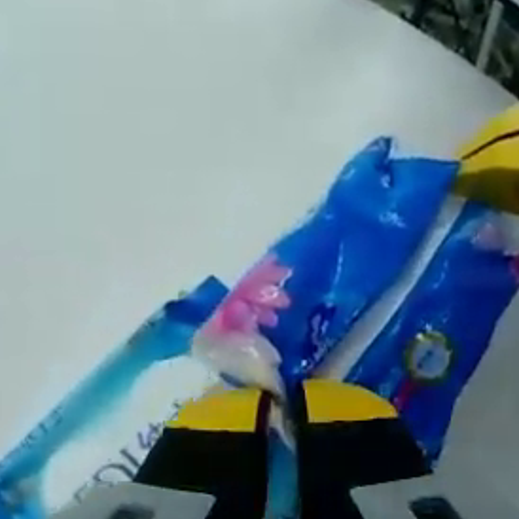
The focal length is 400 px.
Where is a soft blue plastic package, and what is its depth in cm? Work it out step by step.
Pixel: (313, 285)
Endpoints: (293, 230), (372, 301)
Apparent size = √((372 − 293)² + (301 − 230)²) = 106 px
Actual size ≈ 3.4 cm
Depth = focal length × actual size ÷ apparent size = 400 × 3.4 ÷ 106 = 12.8 cm
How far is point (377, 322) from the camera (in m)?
0.120
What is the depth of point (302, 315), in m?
0.113
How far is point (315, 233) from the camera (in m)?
0.129
